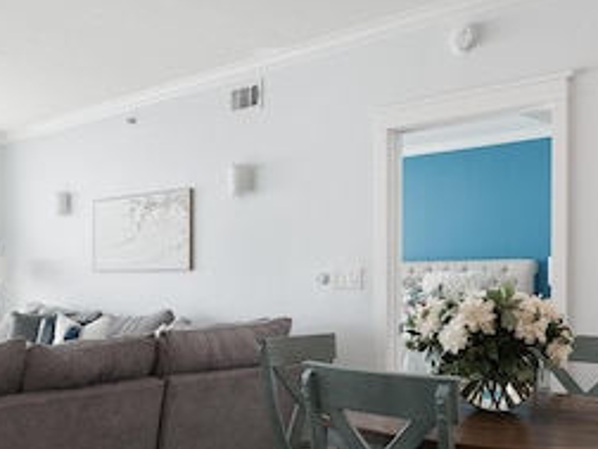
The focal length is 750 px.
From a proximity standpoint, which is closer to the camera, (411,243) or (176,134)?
(176,134)

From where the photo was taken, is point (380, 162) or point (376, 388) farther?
point (380, 162)

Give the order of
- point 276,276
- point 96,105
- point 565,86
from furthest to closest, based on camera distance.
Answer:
point 96,105
point 276,276
point 565,86

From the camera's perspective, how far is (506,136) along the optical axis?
706cm

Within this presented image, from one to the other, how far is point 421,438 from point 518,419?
706 mm

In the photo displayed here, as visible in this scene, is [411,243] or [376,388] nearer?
[376,388]

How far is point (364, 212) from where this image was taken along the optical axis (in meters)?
4.66

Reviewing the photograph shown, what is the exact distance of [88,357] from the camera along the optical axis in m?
3.34

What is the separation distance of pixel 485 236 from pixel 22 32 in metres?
4.39

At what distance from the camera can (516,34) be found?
165 inches

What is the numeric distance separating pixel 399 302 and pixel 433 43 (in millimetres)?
1440

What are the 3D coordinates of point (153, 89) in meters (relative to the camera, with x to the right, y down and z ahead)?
(-1.16, -1.04, 5.90)

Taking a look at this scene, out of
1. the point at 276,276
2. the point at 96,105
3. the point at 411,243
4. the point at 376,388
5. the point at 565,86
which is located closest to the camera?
the point at 376,388

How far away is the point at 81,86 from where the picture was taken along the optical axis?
226 inches

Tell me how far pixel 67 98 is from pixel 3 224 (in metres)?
1.96

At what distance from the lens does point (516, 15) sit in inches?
165

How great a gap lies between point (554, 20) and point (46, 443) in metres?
3.15

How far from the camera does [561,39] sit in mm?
4061

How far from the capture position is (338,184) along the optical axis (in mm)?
4818

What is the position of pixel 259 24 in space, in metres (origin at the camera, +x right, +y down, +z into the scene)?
(-0.26, -1.13, 4.55)

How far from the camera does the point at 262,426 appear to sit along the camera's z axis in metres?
4.26

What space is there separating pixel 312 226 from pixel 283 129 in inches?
27.5

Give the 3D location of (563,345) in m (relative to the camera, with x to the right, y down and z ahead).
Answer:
(0.84, 0.41, 2.61)
